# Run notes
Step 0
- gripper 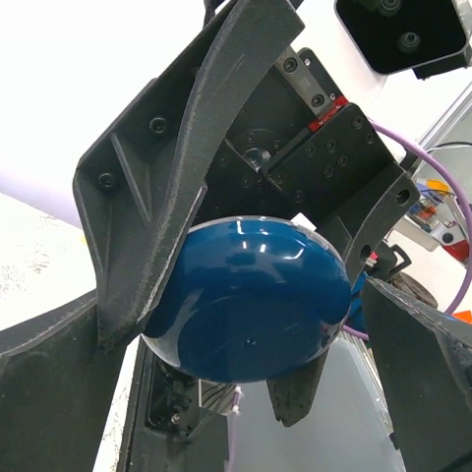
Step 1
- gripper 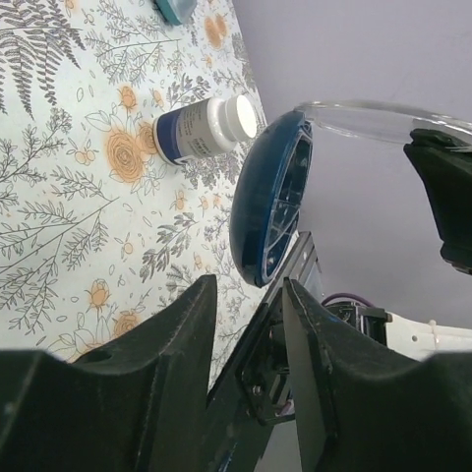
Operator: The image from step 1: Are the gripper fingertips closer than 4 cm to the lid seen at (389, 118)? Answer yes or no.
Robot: No.
